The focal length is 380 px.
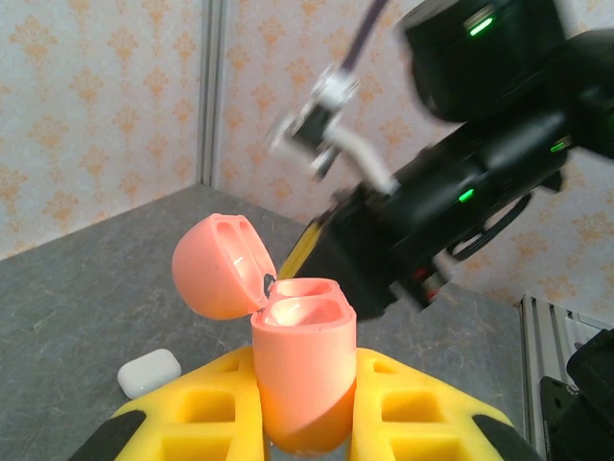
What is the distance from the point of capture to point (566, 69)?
192 mm

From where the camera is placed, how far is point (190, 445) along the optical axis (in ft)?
0.187

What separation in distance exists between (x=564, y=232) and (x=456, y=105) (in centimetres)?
56.2

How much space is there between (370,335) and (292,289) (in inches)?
18.58

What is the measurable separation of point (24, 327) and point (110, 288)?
0.107 metres

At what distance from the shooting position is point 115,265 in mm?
565

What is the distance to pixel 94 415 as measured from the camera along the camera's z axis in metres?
0.363

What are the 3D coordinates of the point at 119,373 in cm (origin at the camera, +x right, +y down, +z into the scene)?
(-19.0, 14.7, 38.9)

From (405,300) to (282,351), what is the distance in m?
0.581

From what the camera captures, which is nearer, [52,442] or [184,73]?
[52,442]

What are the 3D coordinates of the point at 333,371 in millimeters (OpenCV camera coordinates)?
(6, 25, 68)

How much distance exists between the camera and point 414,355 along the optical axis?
20.01 inches

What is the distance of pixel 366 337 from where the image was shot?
1.718 feet

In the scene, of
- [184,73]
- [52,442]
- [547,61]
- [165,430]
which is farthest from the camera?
[184,73]

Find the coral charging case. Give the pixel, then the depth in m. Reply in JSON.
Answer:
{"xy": [303, 369], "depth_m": 0.067}

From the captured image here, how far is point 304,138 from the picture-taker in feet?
0.669

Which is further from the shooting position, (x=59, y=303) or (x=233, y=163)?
(x=233, y=163)

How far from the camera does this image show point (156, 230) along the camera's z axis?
668mm
